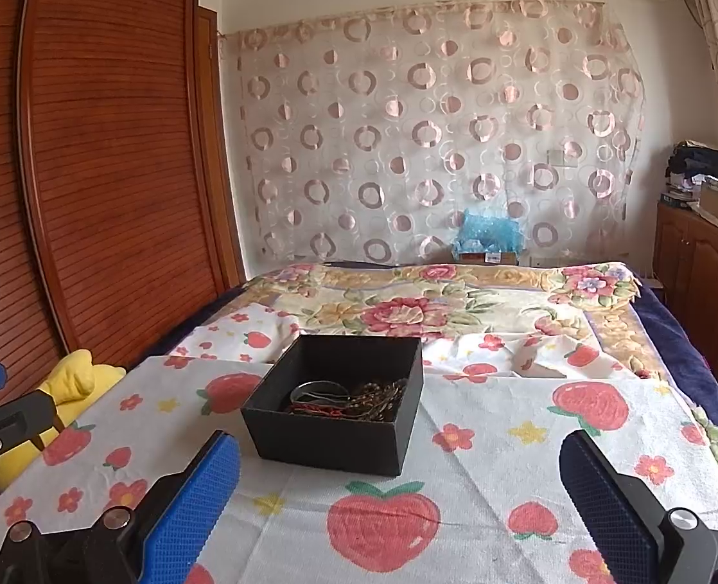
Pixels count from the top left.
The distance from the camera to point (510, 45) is 5.4 ft.
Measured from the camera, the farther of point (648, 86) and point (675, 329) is point (648, 86).
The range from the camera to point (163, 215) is 3.8 ft.
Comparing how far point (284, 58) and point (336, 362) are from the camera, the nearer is point (336, 362).
